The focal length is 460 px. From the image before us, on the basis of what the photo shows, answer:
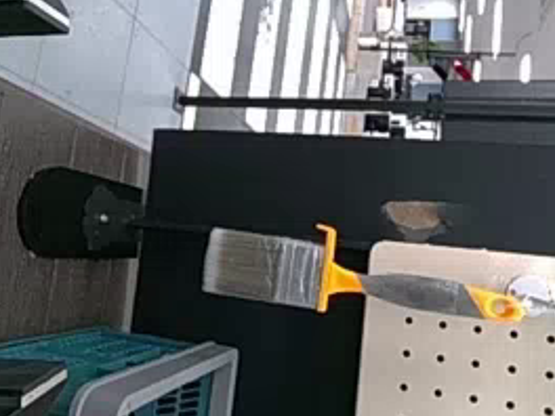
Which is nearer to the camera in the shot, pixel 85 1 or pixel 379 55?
pixel 85 1

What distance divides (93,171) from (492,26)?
4.83 meters

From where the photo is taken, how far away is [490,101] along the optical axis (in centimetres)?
184.4

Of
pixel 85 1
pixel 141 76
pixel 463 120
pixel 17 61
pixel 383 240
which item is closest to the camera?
pixel 383 240

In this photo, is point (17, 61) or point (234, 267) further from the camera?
point (17, 61)

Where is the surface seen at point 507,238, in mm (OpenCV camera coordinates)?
(216, 28, 420)

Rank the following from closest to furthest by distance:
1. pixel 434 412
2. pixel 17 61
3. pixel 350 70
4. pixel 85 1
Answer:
pixel 434 412, pixel 17 61, pixel 85 1, pixel 350 70

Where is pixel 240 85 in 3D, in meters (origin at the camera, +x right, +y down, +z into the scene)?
(-0.198, -0.672, 2.469)

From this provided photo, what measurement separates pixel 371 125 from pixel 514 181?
10.969 ft

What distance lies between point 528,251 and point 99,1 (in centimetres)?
139.4

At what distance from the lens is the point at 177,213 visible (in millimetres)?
511

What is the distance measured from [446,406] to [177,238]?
0.31m

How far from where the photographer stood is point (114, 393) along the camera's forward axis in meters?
0.26

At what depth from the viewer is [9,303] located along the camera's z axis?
1.165 feet

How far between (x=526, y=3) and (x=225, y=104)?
3524 millimetres

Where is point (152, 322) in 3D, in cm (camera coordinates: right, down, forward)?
(-13.6, 12.5, 50.3)

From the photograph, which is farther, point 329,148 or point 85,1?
point 85,1

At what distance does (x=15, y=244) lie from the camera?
0.36m

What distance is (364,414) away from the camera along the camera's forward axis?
411 millimetres

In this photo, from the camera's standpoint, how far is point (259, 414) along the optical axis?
1.496 feet

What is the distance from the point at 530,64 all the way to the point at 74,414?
15.283 ft

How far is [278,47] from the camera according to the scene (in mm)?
2975

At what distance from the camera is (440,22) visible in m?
4.63
